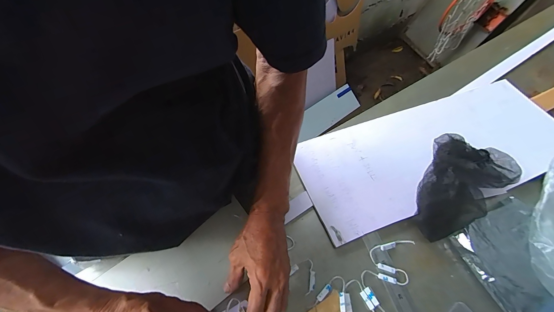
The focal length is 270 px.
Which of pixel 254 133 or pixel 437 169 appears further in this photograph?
pixel 437 169

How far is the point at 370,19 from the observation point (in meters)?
1.476

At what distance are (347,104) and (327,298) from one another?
1313 mm

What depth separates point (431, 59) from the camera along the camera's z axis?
1.658 meters

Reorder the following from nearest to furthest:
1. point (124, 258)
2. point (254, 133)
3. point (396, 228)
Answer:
point (254, 133), point (124, 258), point (396, 228)

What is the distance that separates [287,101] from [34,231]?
11.53 inches

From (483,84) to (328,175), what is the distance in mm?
457

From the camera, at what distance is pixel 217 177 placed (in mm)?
299

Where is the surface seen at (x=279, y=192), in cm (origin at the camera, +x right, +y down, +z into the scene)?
(0.4, 5.1, 36.9)

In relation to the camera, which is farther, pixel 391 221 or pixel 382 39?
pixel 382 39

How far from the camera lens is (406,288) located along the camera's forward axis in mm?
408

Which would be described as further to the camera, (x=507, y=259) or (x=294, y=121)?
(x=507, y=259)

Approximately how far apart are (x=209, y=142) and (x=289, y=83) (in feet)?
0.471

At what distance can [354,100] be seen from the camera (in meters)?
1.574

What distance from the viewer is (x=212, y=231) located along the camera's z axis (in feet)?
1.420

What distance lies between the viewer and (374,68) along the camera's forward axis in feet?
5.664

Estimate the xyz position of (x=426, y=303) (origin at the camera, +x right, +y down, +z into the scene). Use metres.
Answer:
(0.225, 0.221, 0.400)

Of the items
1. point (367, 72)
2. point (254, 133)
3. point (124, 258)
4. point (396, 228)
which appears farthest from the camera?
point (367, 72)

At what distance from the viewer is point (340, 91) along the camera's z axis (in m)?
1.543

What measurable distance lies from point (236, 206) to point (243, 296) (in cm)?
13.8

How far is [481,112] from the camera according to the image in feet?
2.038

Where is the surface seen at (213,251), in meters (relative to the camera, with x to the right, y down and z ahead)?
(-0.098, 0.149, 0.416)

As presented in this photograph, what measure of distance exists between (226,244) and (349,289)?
0.199 meters
